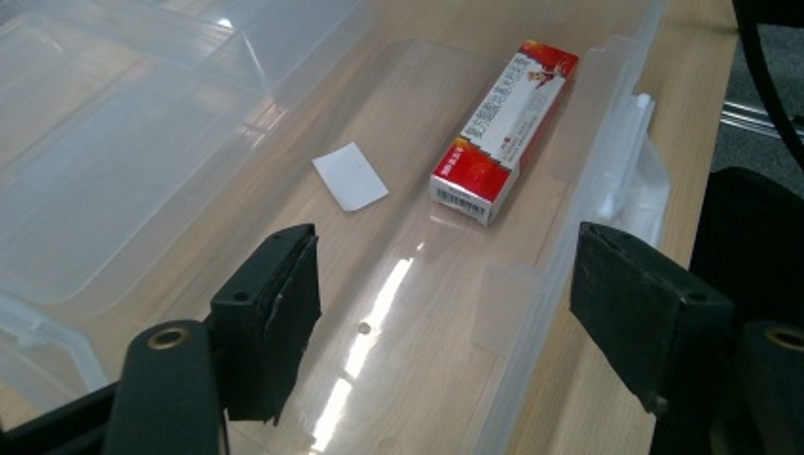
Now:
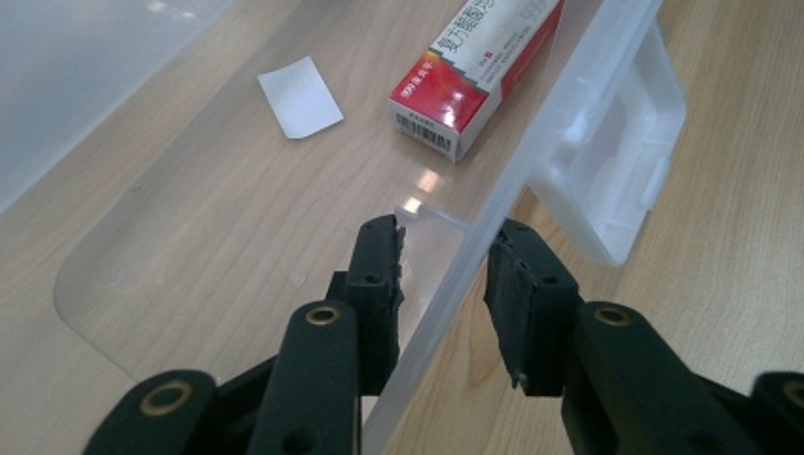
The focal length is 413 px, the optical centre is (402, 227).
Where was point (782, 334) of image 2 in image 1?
hidden
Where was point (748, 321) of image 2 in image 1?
hidden
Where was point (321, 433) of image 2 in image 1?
on the gripper
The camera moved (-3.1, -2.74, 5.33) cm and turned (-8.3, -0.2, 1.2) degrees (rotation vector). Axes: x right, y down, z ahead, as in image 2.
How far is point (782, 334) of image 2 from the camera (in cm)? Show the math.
Match in image 1: hidden, so can't triangulate
Estimated depth ~ 16.6 cm
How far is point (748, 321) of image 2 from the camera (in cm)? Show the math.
Match in image 1: hidden, so can't triangulate
Estimated depth ~ 16.9 cm
